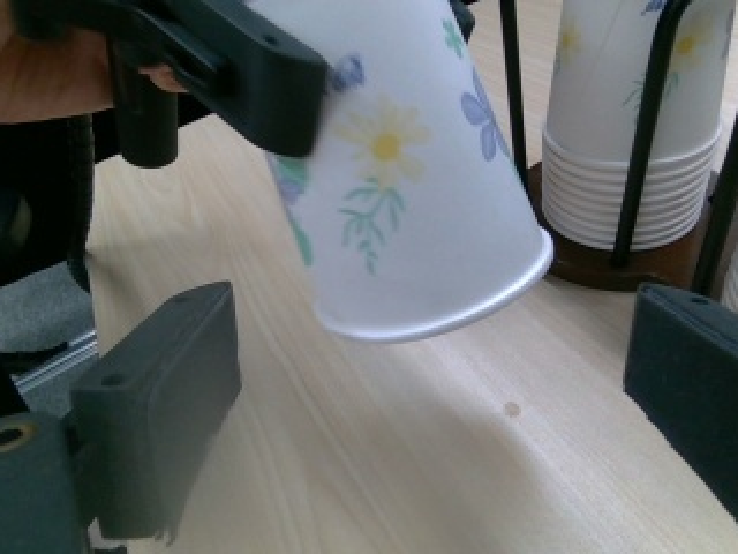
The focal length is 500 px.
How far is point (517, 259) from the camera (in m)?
0.128
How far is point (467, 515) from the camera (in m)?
0.171
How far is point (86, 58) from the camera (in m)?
0.194
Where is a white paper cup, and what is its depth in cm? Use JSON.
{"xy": [425, 248], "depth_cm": 12.0}
